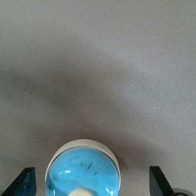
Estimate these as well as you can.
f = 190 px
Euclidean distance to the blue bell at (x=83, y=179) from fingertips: 2.8 cm
